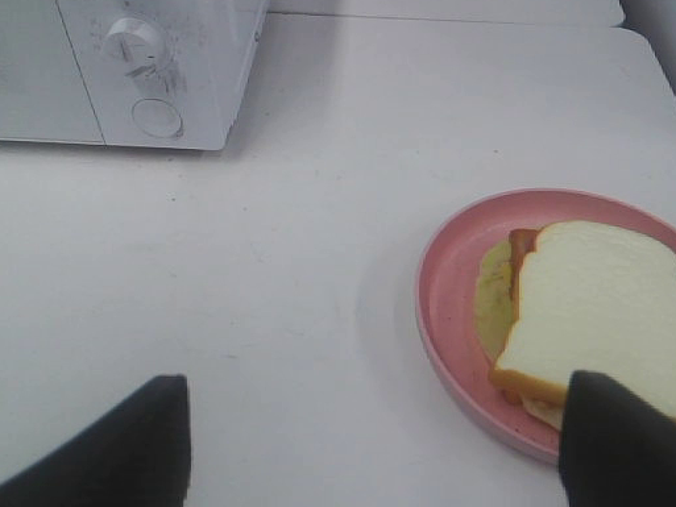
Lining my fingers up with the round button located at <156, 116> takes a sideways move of 16 cm to the left.
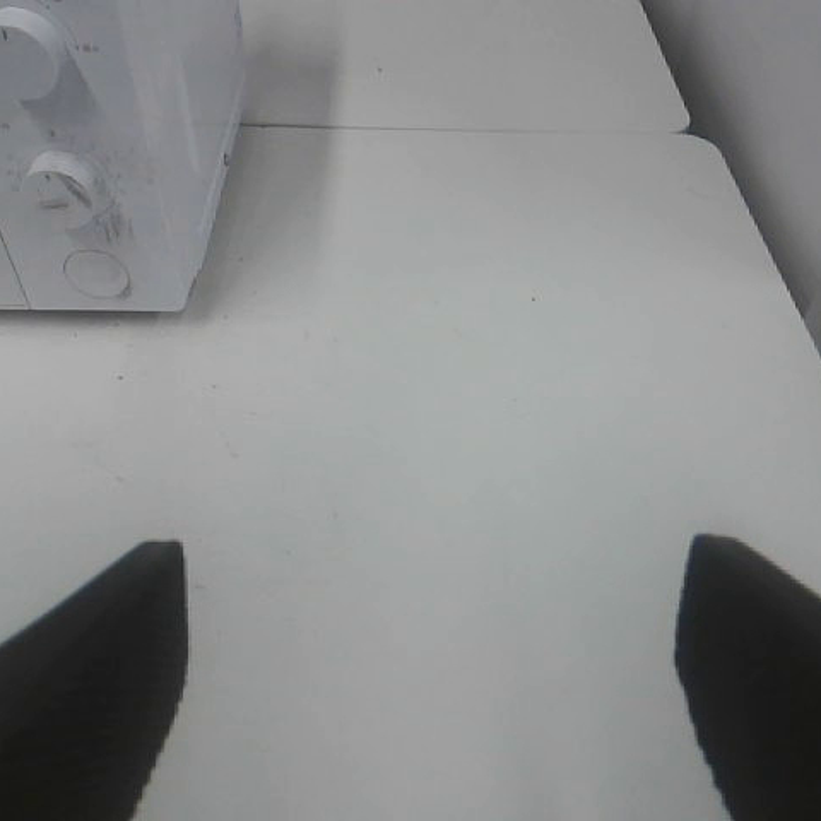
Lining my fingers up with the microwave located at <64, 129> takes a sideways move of 18 cm to the left.
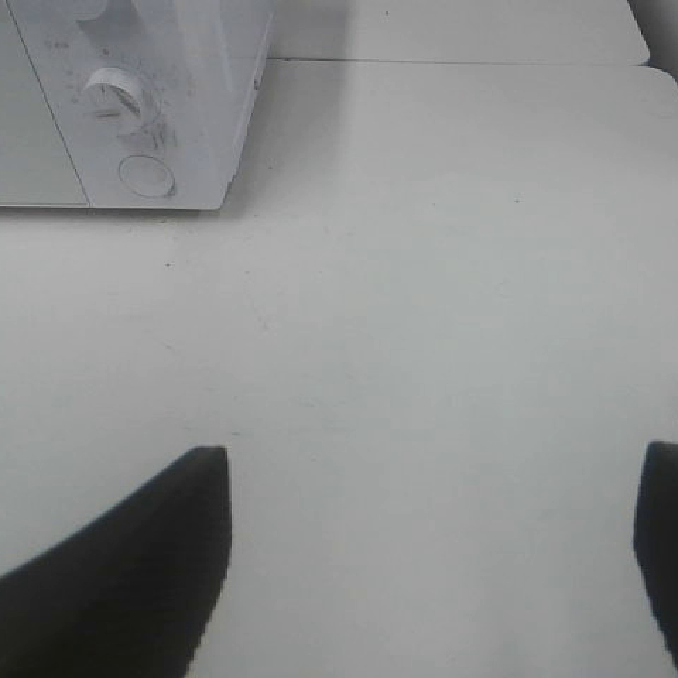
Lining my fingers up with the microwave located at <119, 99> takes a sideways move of 18 cm to the left.
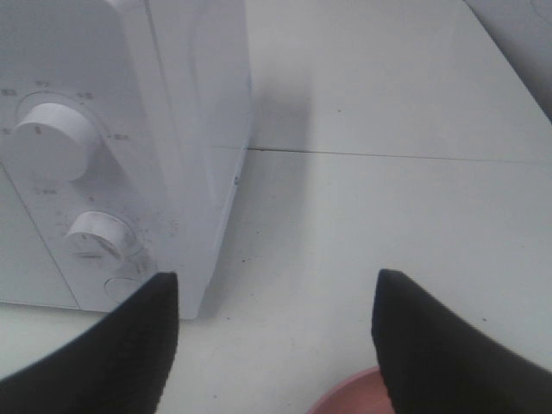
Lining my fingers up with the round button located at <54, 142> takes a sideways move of 10 cm to the left.
